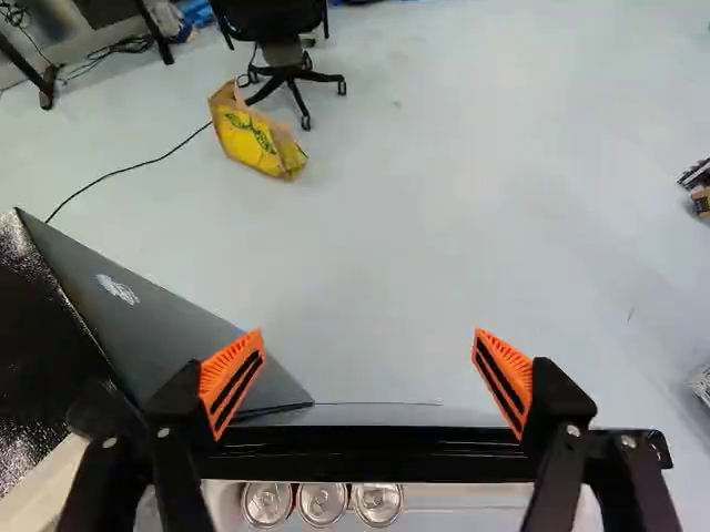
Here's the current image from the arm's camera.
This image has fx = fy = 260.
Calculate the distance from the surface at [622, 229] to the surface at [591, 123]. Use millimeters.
762 millimeters.
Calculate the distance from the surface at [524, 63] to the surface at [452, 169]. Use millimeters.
1160 millimeters.
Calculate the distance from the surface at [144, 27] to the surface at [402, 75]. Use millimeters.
2047 millimeters.
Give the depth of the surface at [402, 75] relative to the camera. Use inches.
68.7 inches.
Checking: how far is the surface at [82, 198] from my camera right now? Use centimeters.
137.2 centimeters.
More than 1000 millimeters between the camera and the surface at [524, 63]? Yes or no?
Yes.
